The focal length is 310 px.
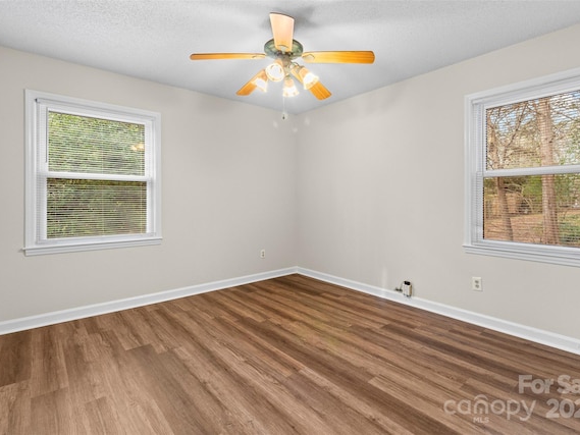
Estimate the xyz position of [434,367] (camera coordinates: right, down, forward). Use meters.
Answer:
(1.04, 1.07, 2.18)

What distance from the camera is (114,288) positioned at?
340 cm

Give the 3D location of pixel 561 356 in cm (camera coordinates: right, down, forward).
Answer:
(208, 106, 232)

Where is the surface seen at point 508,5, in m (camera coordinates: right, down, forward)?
(1.54, -1.49, 2.13)

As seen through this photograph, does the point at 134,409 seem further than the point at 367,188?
No

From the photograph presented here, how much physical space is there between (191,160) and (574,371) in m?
4.09

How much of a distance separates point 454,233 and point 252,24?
267 centimetres

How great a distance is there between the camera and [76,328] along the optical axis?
9.60 feet

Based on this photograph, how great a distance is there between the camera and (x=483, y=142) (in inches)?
116

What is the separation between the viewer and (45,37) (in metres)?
2.63

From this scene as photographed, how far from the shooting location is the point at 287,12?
87.1 inches

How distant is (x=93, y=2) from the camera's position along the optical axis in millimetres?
2165

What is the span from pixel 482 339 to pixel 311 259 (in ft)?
8.42

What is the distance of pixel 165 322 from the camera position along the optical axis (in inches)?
120

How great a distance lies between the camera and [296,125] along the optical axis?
4.92m

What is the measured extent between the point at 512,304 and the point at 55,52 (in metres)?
4.73

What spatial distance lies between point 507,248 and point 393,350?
1.43m

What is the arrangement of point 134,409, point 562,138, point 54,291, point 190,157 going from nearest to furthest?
1. point 134,409
2. point 562,138
3. point 54,291
4. point 190,157

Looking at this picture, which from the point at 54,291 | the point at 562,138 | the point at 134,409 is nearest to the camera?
the point at 134,409

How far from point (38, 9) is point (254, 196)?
285cm

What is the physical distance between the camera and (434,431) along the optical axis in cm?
158
